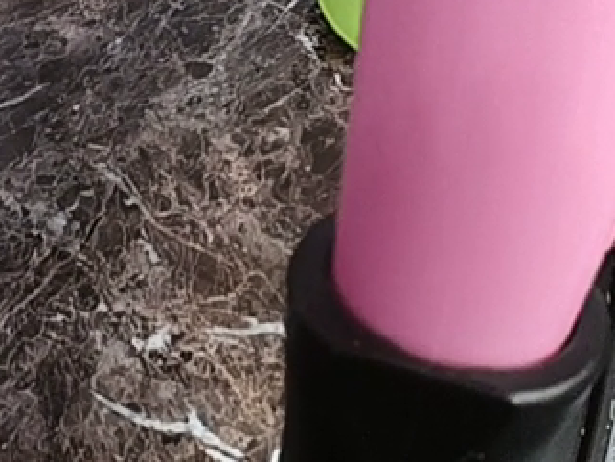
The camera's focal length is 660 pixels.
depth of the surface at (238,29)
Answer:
41.6 centimetres
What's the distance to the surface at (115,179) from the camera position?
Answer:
33.5 centimetres
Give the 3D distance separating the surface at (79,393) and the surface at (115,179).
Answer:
11.6 centimetres
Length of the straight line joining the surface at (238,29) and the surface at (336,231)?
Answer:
36.7 centimetres
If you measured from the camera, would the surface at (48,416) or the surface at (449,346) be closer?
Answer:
The surface at (449,346)
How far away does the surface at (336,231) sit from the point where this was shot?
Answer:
7.8 centimetres
